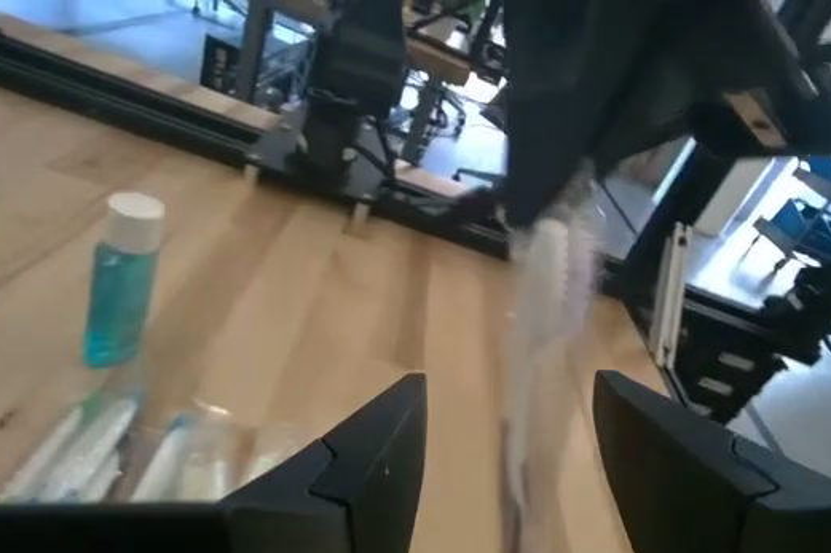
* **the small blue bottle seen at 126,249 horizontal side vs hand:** Left.
